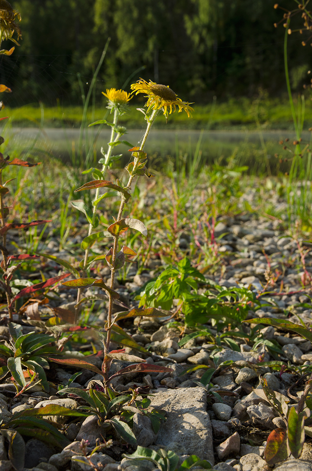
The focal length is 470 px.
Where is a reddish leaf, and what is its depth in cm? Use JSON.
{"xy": [141, 369], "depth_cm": 33.3}
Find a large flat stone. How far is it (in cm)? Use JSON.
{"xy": [184, 422], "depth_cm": 32.2}
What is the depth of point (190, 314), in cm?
44.9
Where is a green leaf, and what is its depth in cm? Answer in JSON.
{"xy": [50, 411], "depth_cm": 31.4}
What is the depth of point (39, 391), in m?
0.360
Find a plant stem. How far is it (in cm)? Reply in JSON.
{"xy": [116, 241], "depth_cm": 32.7}
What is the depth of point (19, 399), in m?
0.354
